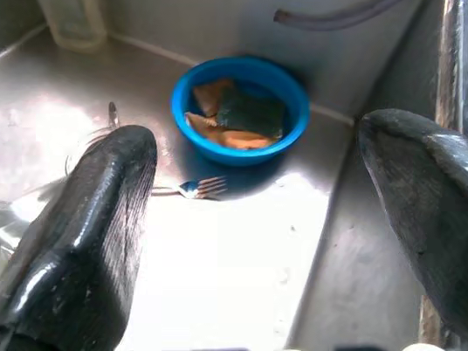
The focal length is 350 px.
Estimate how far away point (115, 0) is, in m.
0.493
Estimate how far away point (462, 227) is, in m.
0.062
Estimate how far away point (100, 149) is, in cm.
7.7
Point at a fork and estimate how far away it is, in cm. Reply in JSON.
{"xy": [204, 189], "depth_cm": 38.0}
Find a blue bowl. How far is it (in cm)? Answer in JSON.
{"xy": [258, 78], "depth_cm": 42.9}
